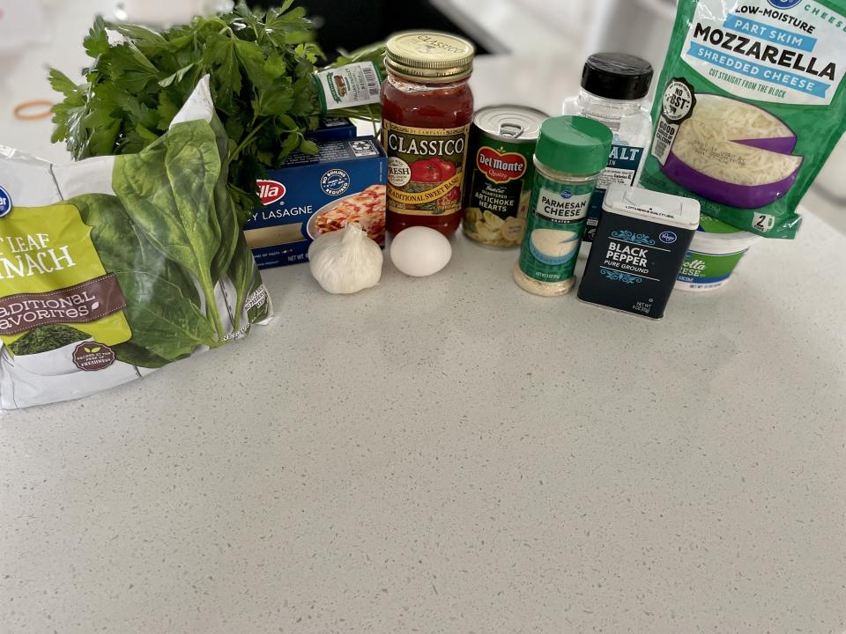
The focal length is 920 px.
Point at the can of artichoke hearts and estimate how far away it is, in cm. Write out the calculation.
Pixel: (500, 173)
Endpoints: (491, 244), (508, 105)
Size in the image = sqrt((508 - 491)^2 + (244 - 105)^2) = 140 px
Actual size: about 11.9 cm
Depth = focal length * actual size / size in the image = 920 * 11.9 / 140 = 78.2 cm
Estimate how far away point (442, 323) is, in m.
0.76
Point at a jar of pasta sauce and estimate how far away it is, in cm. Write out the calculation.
Pixel: (426, 128)
Endpoints: (424, 224), (429, 31)
Size in the image = sqrt((429 - 424)^2 + (224 - 31)^2) = 193 px
Actual size: about 15.7 cm
Depth = focal length * actual size / size in the image = 920 * 15.7 / 193 = 74.8 cm
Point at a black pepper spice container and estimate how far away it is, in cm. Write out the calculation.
Pixel: (638, 250)
Endpoints: (612, 306), (664, 194)
Size in the image = sqrt((664 - 612)^2 + (306 - 194)^2) = 123 px
Actual size: about 9.8 cm
Depth = focal length * actual size / size in the image = 920 * 9.8 / 123 = 73.3 cm
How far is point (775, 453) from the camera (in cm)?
67.7
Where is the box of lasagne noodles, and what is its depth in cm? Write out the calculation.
Pixel: (318, 200)
Endpoints: (249, 246), (383, 156)
Size in the image = sqrt((383 - 249)^2 + (246 - 156)^2) = 161 px
Actual size: about 13.3 cm
Depth = focal length * actual size / size in the image = 920 * 13.3 / 161 = 76.0 cm
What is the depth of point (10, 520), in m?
0.61
